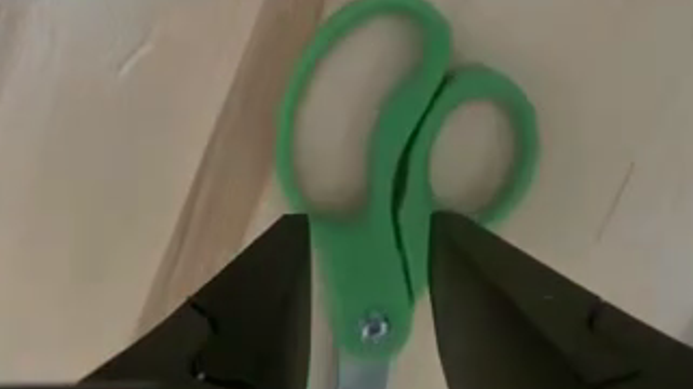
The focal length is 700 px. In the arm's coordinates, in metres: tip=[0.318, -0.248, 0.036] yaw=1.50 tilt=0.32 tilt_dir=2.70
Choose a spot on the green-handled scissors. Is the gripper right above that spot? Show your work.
Green-handled scissors: at (370, 240)
Spot straight below the gripper: (336, 200)
Error right in the image ≈ 0.008 m
Error up in the image ≈ -0.009 m
Image right, in the arm's axes = (cos(yaw), sin(yaw)) = (cos(1.50), sin(1.50)) = (0.071, 0.997)
Image up, in the arm's axes = (-sin(yaw), cos(yaw)) = (-0.997, 0.071)
Move = error right × image right + error up × image up = 0.008 × (0.071, 0.997) + (-0.009) × (-0.997, 0.071) = (0.010, 0.007) m
Target = tip + move = (0.318, -0.248) + (0.010, 0.007) = (0.328, -0.241) m
Distance to move = √(0.010² + 0.007²) = 0.012 m
Lined up (within 0.02 m)? 0.012 < 0.02, so yes
